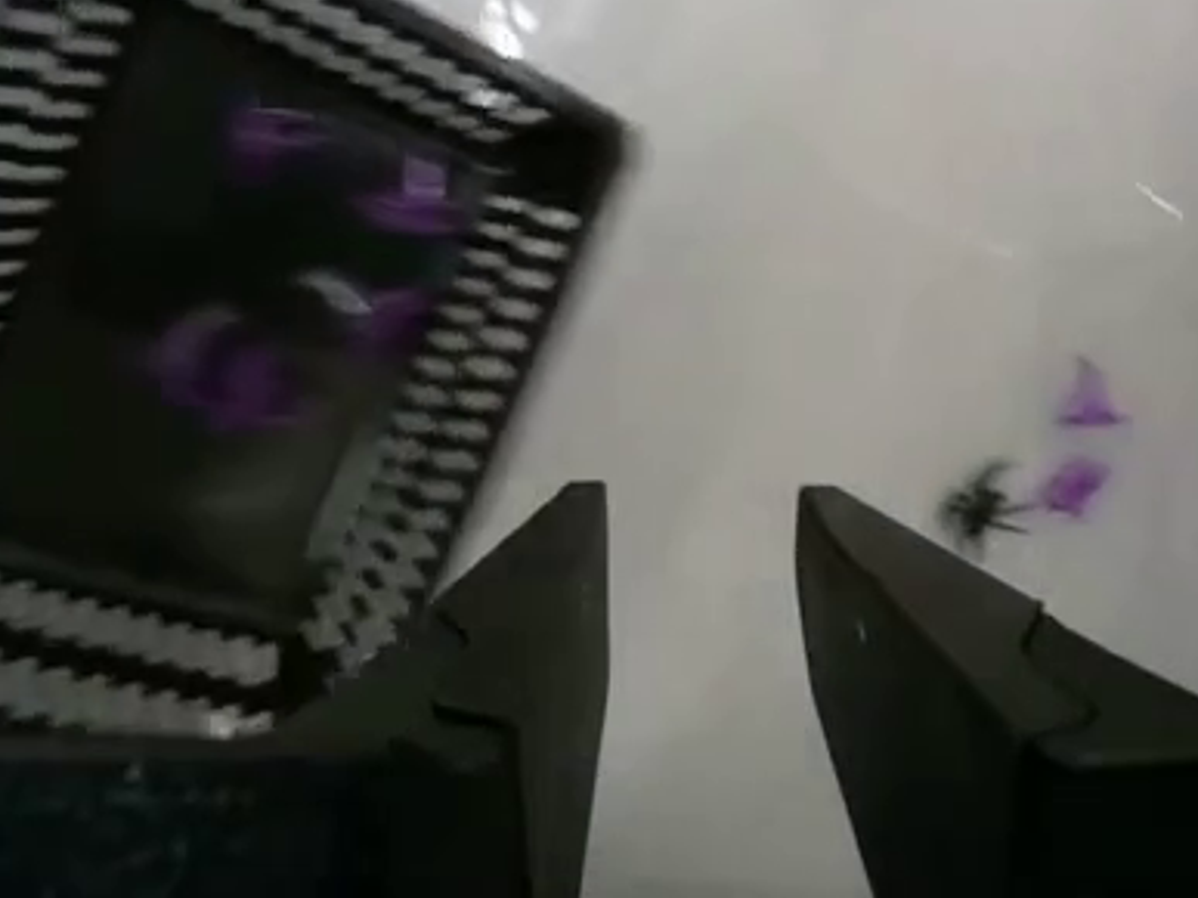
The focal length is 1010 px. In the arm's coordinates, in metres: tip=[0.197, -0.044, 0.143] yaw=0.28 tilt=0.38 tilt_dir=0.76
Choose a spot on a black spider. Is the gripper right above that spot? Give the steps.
Black spider: at (973, 512)
Where the gripper would land: (496, 359)
Error right in the image ≈ 0.161 m
Error up in the image ≈ -0.067 m
Image right, in the arm's axes = (cos(yaw), sin(yaw)) = (cos(0.28), sin(0.28)) = (0.961, 0.276)
Image up, in the arm's axes = (-sin(yaw), cos(yaw)) = (-0.276, 0.961)
Move = error right · image right + error up · image up = 0.161 · (0.961, 0.276) + (-0.067) · (-0.276, 0.961) = (0.173, -0.020) m
Goal = tip + move = (0.197, -0.044) + (0.173, -0.020) = (0.370, -0.064) m
Distance to move = √(0.173² + (-0.020)²) = 0.174 m
Lined up (within 0.02 m)? 0.174 ≥ 0.02, so no
